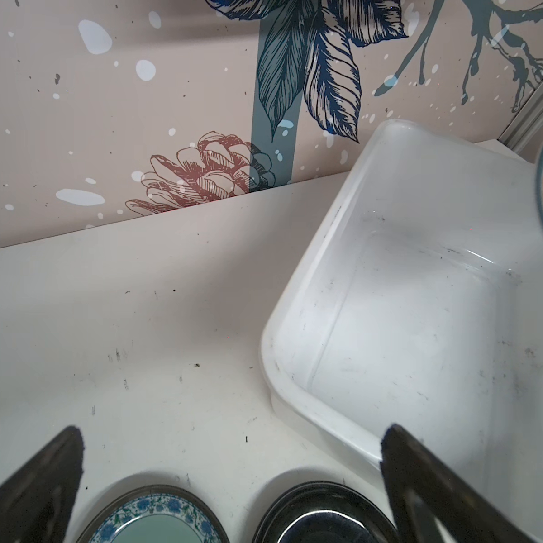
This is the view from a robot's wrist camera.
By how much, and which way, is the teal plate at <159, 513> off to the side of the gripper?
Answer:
Left: 66 mm.
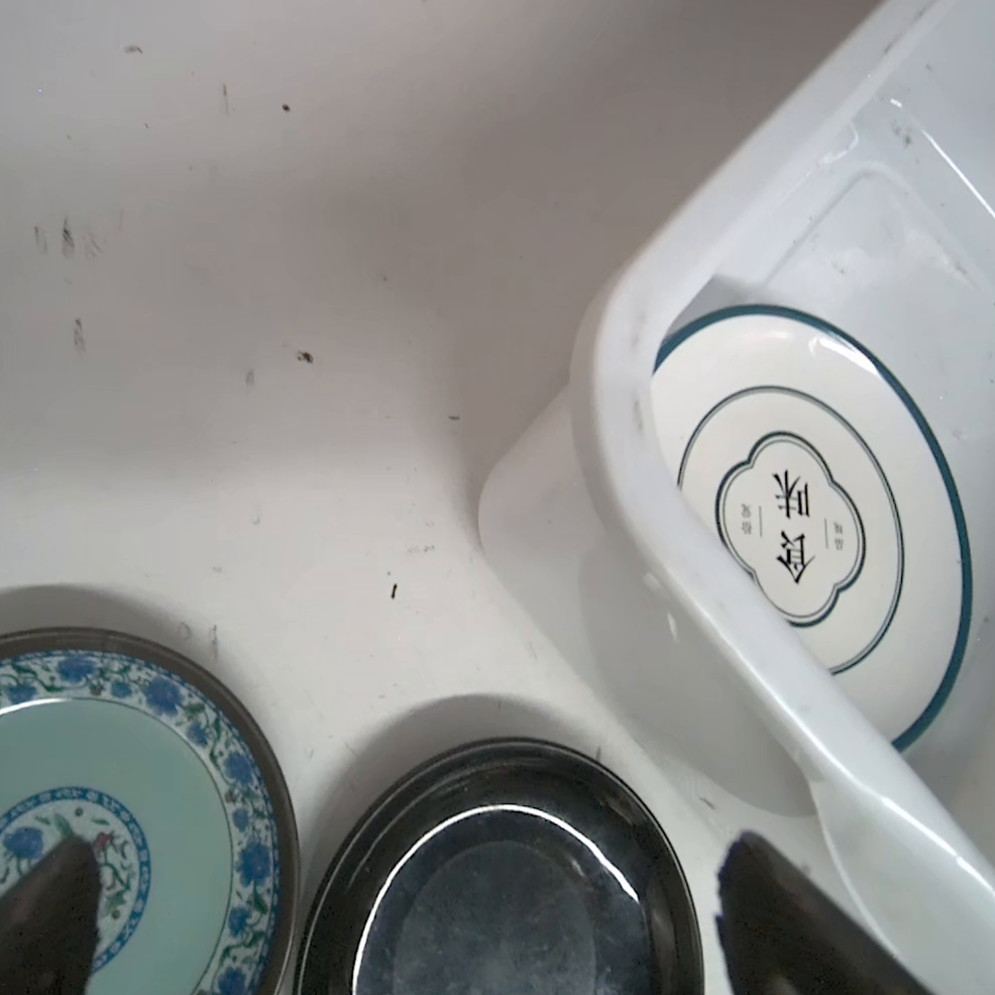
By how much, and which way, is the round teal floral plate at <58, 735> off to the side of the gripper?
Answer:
Left: 112 mm.
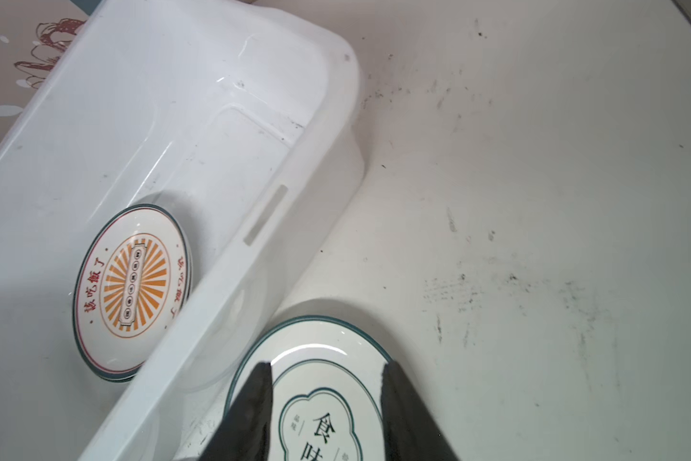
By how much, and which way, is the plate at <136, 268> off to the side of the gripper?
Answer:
Left: 226 mm.
